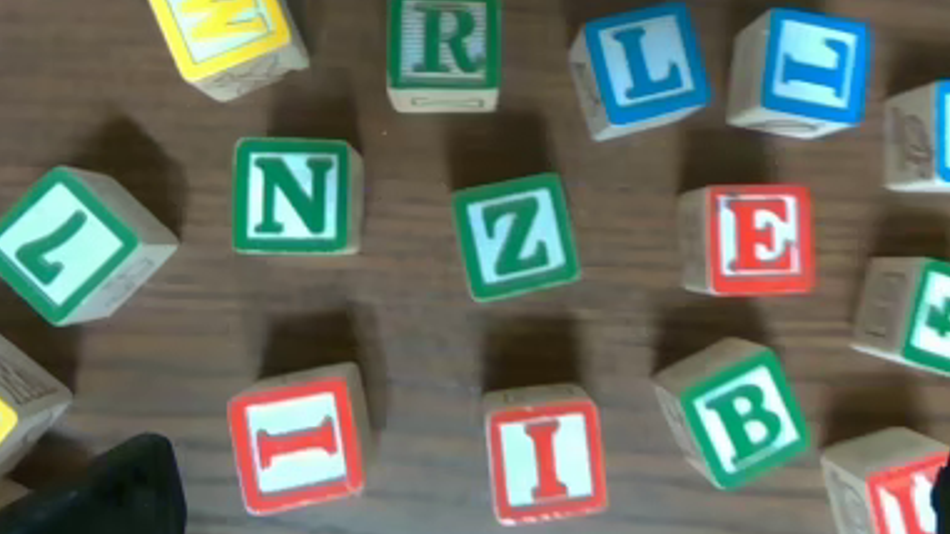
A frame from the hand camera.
Does a move to the right take the gripper away from the block at pixel (78, 245)?

Yes.

Which way along the left-right axis of the frame is the hand from the red-bordered cube at pixel (749, 250)?

left

Is it true that advancing the gripper 20 centimeters would make its fingertips undershoot the block at pixel (78, 245)?

No.

